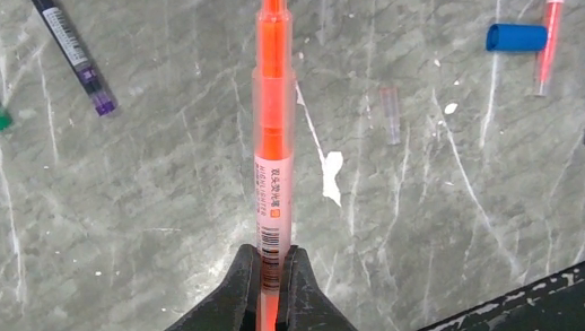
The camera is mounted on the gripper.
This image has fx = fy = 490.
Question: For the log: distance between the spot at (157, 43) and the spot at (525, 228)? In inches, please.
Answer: They're about 10.1 in apart.

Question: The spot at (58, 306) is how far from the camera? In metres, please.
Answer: Roughly 0.287 m.

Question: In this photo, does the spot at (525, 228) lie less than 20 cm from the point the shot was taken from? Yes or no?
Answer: No

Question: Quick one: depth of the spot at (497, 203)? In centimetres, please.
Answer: About 31.2 cm from the camera.

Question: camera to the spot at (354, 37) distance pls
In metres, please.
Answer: I'd say 0.285 m.

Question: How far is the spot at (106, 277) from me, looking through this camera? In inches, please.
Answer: The camera is 11.4 in from the spot at (106, 277).

